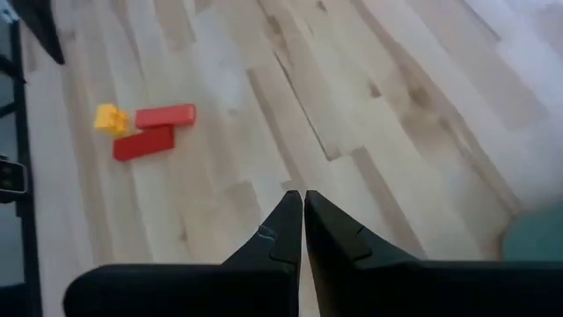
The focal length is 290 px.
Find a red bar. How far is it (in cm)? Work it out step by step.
Pixel: (153, 141)
Opposite edges: (113, 151), (173, 135)
Size in the image = sqrt((173 - 113)**2 + (151 - 135)**2) = 62 px
Real size ~ 7.8 cm
Depth = focal length * real size / size in the image = 290 * 7.8 / 62 = 36.5 cm
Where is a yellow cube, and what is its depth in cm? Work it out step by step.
Pixel: (112, 119)
Opposite edges: (107, 132), (117, 108)
Size in the image = sqrt((117 - 107)**2 + (132 - 108)**2) = 26 px
Real size ~ 3.3 cm
Depth = focal length * real size / size in the image = 290 * 3.3 / 26 = 36.8 cm
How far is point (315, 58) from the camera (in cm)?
35.4
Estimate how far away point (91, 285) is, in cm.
3.5
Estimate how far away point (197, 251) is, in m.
0.309
